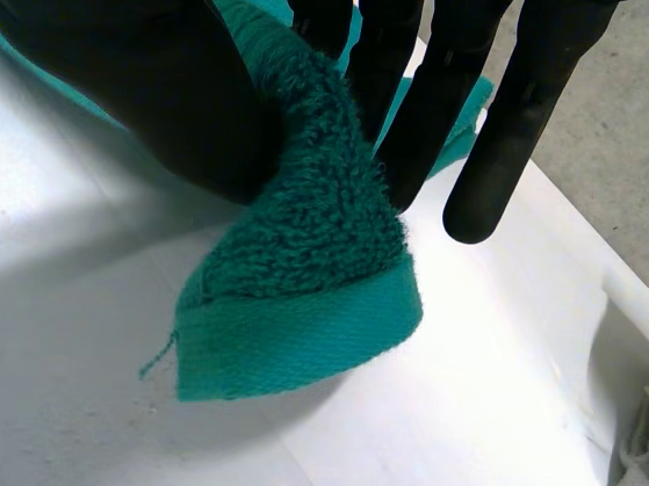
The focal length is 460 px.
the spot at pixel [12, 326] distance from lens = 0.114 metres
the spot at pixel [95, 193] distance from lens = 0.150 metres
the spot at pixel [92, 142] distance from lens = 0.162 metres
